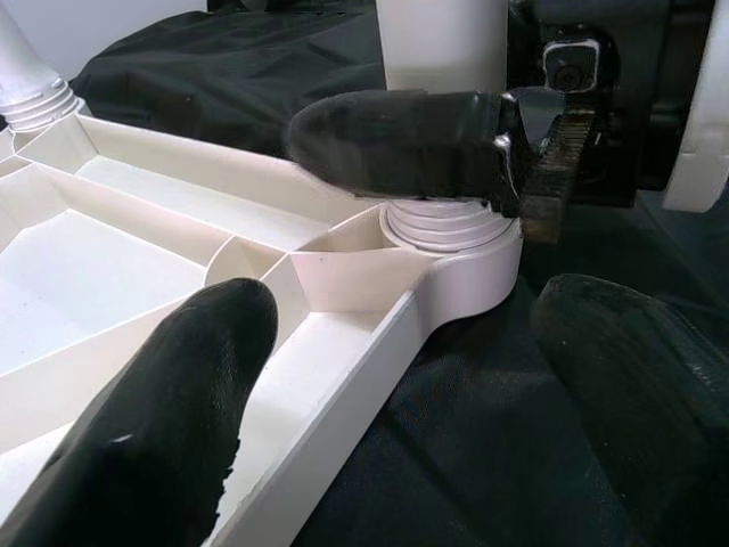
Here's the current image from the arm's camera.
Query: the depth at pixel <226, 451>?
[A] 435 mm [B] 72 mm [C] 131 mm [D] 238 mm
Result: [B]
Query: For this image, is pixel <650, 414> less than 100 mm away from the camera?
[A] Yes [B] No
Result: [A]
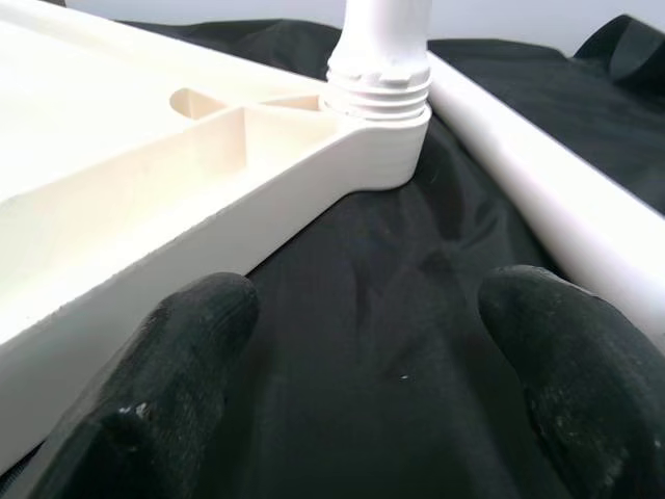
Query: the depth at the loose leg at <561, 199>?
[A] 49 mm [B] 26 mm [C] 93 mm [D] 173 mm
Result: [D]
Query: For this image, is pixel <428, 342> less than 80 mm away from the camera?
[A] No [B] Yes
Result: [A]
